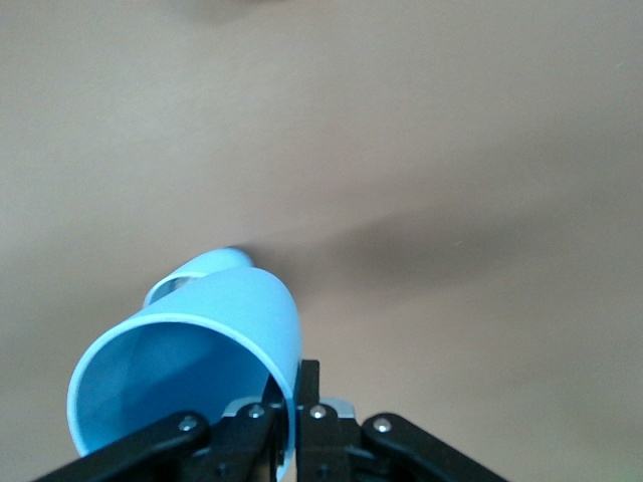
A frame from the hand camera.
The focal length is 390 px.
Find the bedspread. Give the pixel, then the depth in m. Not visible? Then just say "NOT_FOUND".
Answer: NOT_FOUND
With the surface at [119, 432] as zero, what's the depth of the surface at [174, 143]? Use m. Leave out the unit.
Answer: 0.207
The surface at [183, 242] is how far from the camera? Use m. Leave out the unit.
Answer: 0.392
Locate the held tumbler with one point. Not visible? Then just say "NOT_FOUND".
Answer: [185, 373]
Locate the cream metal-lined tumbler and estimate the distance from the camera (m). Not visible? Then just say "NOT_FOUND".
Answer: NOT_FOUND
